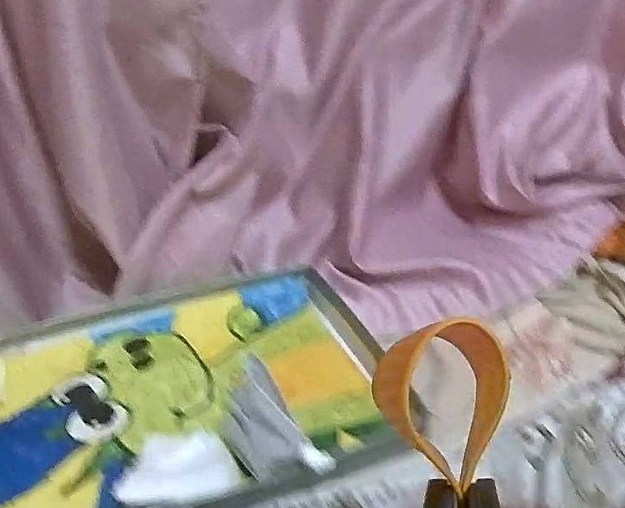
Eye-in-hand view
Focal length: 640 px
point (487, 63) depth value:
27.1 inches
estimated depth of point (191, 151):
24.7 inches
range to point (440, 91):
27.2 inches
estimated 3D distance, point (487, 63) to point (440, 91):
2.5 inches
